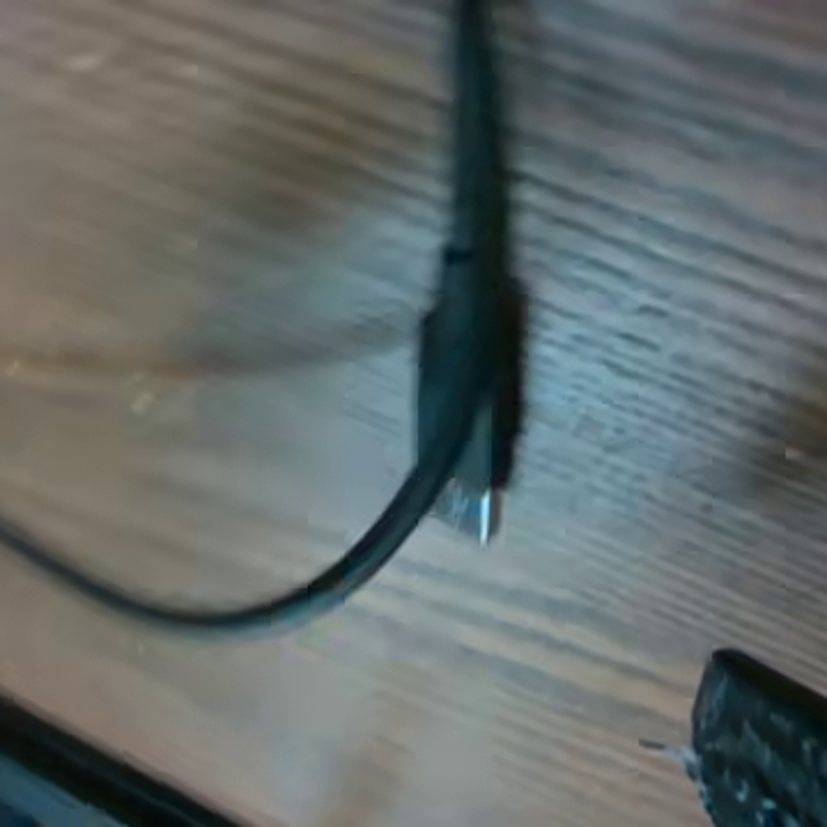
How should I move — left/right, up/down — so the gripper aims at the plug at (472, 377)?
right by 19 mm, up by 30 mm
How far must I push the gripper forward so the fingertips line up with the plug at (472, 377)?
28 mm
